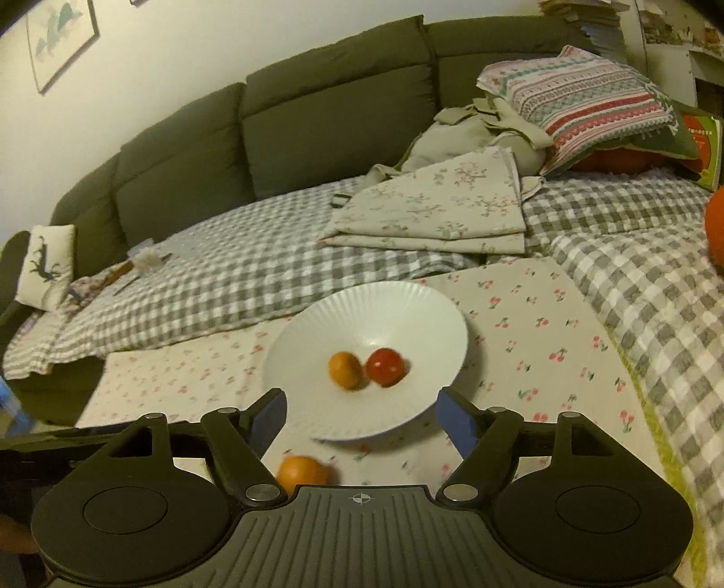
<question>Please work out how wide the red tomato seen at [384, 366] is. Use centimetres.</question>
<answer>3.7 centimetres.</answer>
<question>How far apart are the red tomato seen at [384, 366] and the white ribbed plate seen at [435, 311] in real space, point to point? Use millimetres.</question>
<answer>84 millimetres.</answer>
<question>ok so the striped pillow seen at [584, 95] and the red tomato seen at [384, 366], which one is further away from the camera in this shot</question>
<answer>The striped pillow.</answer>
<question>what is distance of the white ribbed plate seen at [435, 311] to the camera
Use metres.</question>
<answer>0.352 metres.</answer>
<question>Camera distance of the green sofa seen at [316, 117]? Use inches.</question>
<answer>32.1 inches.</answer>
